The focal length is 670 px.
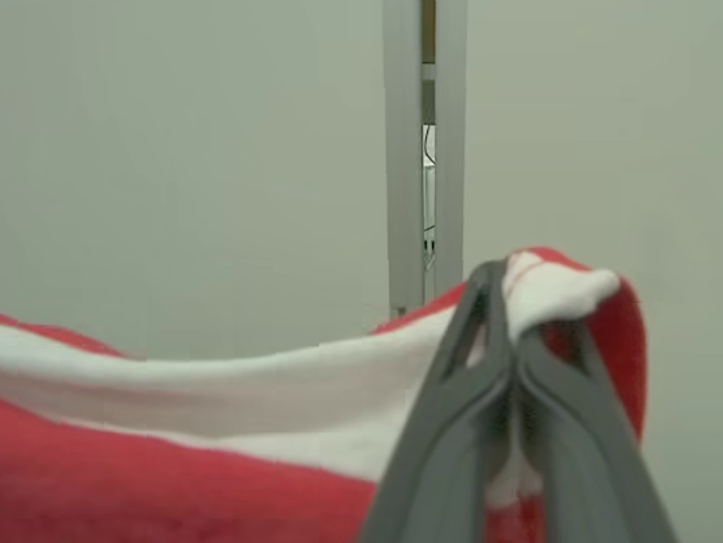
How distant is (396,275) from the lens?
73.1 centimetres

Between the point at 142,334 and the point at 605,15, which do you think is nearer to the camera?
the point at 605,15

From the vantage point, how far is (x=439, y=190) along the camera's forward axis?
690 millimetres

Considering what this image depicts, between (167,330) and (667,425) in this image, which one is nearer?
(667,425)

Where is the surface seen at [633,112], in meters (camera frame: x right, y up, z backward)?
(0.261, 0.153, -0.602)

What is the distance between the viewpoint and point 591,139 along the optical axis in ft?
2.042

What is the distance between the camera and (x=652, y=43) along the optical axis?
581 mm

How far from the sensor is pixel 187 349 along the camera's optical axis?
2.761ft

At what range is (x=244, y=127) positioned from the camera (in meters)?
0.746

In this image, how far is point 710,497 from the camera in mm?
672

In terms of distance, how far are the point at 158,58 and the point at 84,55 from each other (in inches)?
3.60

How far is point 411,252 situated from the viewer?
0.720m

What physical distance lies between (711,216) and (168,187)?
0.586 meters

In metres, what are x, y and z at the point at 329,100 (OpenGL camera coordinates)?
(-0.032, 0.179, -0.706)

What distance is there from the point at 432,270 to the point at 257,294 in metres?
0.207

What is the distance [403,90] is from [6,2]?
1.544ft

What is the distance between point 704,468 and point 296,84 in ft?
1.944

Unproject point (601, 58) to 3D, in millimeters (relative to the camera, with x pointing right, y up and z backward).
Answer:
(229, 204, -601)

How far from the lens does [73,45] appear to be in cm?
78.9

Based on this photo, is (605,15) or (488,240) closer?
(605,15)

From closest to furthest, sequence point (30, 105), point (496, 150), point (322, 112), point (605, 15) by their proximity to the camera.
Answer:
point (605, 15) < point (496, 150) < point (322, 112) < point (30, 105)

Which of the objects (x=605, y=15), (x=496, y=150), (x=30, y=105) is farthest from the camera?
(x=30, y=105)

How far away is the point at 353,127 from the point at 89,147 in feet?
1.037
